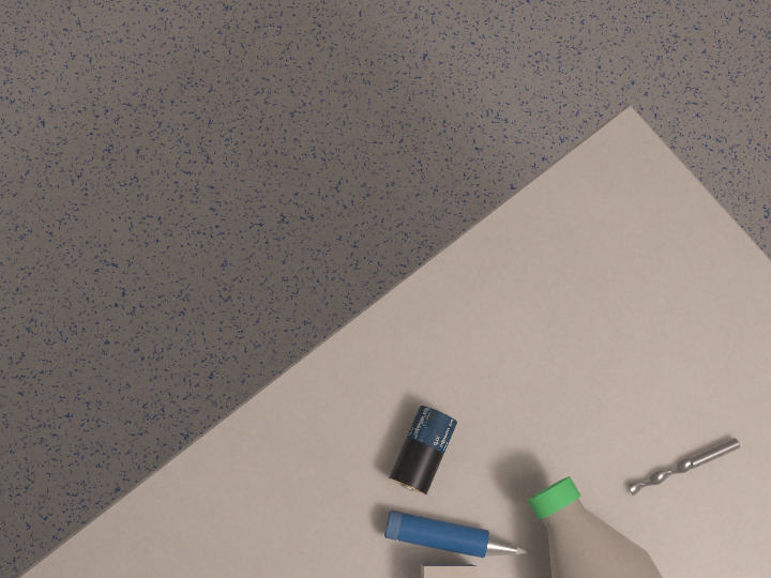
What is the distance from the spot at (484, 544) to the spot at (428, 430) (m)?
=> approximately 0.077 m
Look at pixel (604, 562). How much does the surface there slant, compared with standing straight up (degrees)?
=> approximately 64°
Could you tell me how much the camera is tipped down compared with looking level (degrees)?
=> approximately 77°
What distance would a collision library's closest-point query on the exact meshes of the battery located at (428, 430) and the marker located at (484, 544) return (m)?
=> approximately 0.013 m
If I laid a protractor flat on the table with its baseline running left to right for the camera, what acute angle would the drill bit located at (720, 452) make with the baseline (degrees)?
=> approximately 23°
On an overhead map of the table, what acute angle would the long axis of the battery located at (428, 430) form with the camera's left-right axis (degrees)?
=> approximately 66°
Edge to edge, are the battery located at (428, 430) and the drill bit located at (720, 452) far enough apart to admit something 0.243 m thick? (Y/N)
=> N
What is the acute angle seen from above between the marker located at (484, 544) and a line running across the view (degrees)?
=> approximately 11°
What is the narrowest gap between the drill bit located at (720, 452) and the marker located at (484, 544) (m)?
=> approximately 0.078 m
